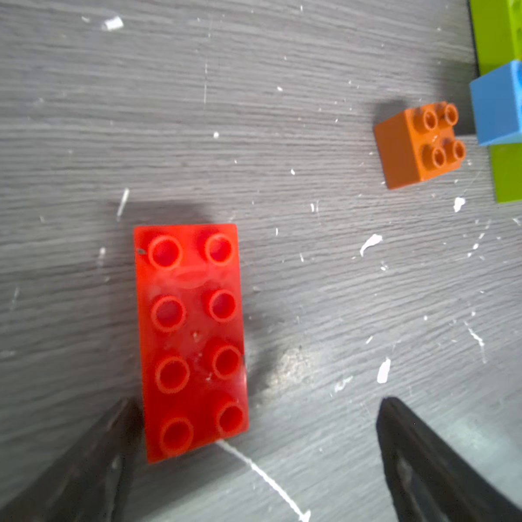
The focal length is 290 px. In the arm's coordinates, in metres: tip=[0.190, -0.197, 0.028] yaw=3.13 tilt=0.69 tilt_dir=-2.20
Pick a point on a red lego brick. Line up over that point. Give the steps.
Red lego brick: pixel (194, 338)
Spot straight below the gripper: (233, 395)
Gap right in the image ≈ -0.020 m
Gap up in the image ≈ 0.027 m
Image right, in the arm's axes = (cos(yaw), sin(yaw)) = (cos(3.13), sin(3.13)) = (-1.000, 0.012)
Image up, in the arm's axes = (-sin(yaw), cos(yaw)) = (-0.012, -1.000)
Move = gap right * image right + gap up * image up = -0.020 * (-1.000, 0.012) + 0.027 * (-0.012, -1.000) = (0.020, -0.027) m
New position = tip + move = (0.190, -0.197) + (0.020, -0.027) = (0.210, -0.224) m
Length of the move = sqrt(0.020^2 + (-0.027)^2) = 0.034 m
Already lined up (within 0.02 m)? 0.034 >= 0.02, so no
